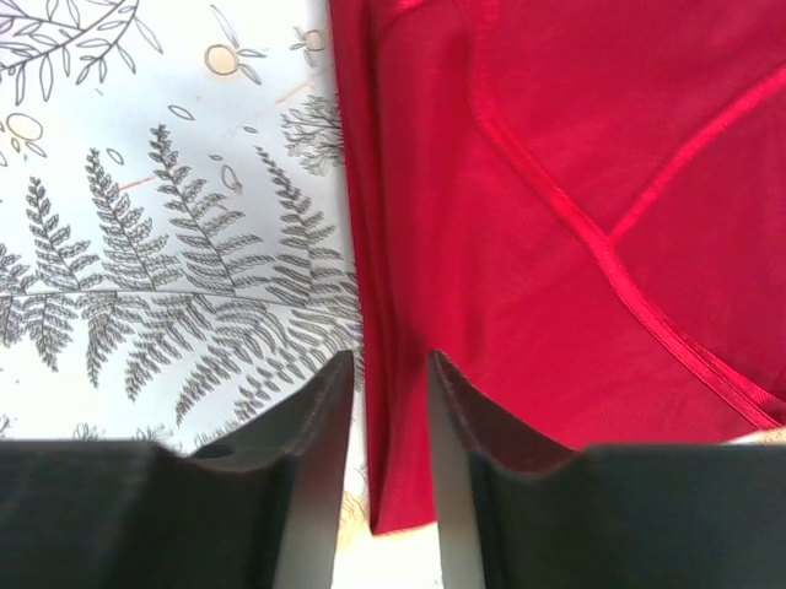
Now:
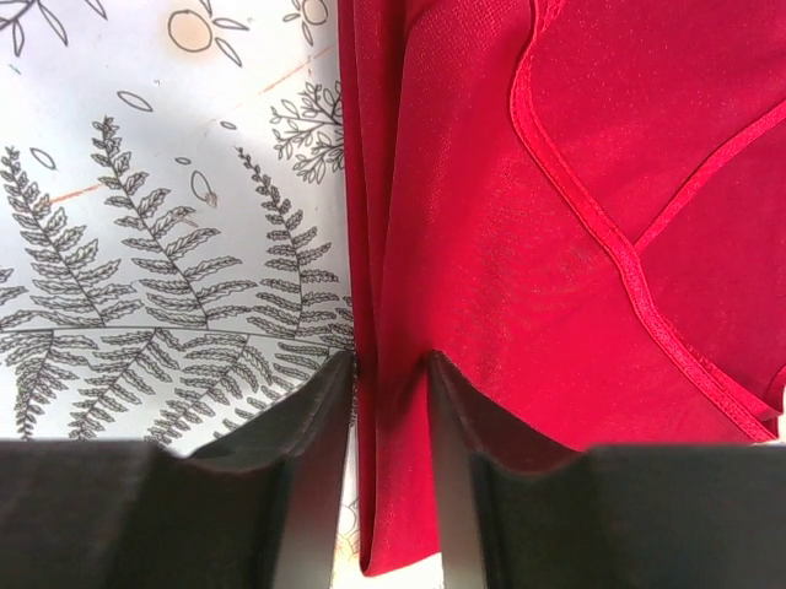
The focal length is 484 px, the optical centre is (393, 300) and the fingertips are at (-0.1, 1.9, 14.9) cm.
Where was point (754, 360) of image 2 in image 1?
[758, 352]
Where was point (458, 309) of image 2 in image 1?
[449, 297]
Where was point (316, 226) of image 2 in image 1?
[322, 211]
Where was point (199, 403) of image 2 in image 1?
[228, 360]
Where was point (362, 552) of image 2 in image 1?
[372, 517]
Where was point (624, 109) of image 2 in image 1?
[584, 108]
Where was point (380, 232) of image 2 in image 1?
[376, 222]
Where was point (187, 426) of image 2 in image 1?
[218, 381]
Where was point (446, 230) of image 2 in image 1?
[430, 221]
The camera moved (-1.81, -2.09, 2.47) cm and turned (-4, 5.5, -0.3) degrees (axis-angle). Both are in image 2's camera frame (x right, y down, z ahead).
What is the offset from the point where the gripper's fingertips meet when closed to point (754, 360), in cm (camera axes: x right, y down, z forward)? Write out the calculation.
Match in image 1: (758, 352)
Lens distortion: small
With the camera's turn undone = (758, 352) rotated by (4, -5.5, 0.3) degrees = (688, 317)
Disparity in x = 688 - 754 = -66 px
Pixels from centre = 688 - 393 = 295 px
Depth = (focal length * move right - pixels from centre * move ahead) / disparity = (484 * (-1.81) - 295 * 2.47) / (-66) = (-876.04 - 728.65) / (-66) = -1604.69 / (-66) = 24.3 cm
Right of the camera ~ 18.4 cm
Down from the camera ~ 3.1 cm
Offset = (right, down, depth) - fingertips = (18.4, 3.1, 24.3) - (-0.1, 1.9, 14.9) = (18.5, 1.2, 9.4) cm
Between the fingers? no
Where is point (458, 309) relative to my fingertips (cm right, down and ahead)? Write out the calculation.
Match in image 1: (449, 297)
Lens distortion: small
With the camera's turn undone = (449, 297) rotated by (4, -5.5, 0.3) degrees = (402, 263)
Disparity in x = 402 - 458 = -56 px
Pixels from centre = 402 - 393 = 9 px
Depth = (focal length * move right - pixels from centre * move ahead) / disparity = (484 * (-1.81) - 9 * 2.47) / (-56) = (-876.04 - 22.23) / (-56) = -898.27 / (-56) = 16.0 cm
Right of the camera = (x - centre x) * depth / focal length = (458 - 393) * 16.0 / 484 = 2.1 cm
Down from the camera = (y - centre y) * depth / focal length = (309 - 300) * 16.0 / 484 = 0.3 cm
Offset = (right, down, depth) - fingertips = (2.1, 0.3, 16.0) - (-0.1, 1.9, 14.9) = (2.2, -1.6, 1.1) cm
Between the fingers? no
